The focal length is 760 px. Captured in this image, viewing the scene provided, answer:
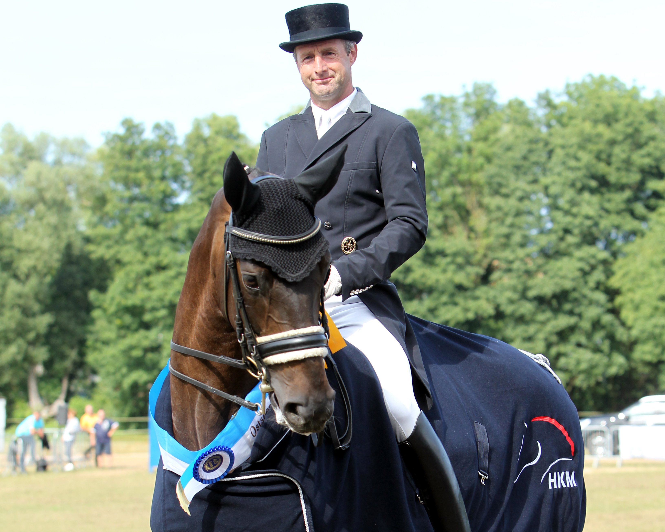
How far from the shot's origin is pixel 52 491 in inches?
648

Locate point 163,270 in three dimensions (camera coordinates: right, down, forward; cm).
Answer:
(-991, 25, 4462)

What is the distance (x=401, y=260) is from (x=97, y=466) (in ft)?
72.8

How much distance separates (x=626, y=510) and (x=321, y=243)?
446 inches

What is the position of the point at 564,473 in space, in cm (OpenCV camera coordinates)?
(155, 139, 509)

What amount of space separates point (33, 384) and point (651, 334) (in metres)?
36.6

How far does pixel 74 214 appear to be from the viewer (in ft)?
166

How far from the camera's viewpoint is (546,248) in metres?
39.7

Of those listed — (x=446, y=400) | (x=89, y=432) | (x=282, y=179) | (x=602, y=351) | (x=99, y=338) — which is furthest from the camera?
(x=99, y=338)

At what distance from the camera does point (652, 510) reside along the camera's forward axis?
1230cm

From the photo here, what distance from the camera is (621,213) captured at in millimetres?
40594

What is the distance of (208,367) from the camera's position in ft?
11.0

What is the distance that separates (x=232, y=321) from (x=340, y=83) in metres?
1.63

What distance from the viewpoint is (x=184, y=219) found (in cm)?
4244

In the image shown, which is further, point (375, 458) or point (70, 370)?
point (70, 370)

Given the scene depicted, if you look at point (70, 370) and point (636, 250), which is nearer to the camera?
point (636, 250)

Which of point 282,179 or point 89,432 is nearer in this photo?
point 282,179

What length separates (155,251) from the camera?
43500mm

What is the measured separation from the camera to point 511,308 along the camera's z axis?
1516 inches

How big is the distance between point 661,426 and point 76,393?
41780 mm

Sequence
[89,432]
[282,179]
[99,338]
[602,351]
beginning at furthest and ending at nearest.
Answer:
[99,338] → [602,351] → [89,432] → [282,179]

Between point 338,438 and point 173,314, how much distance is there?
4418cm

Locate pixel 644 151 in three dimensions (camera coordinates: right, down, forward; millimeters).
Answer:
(16518, -6075, 40250)
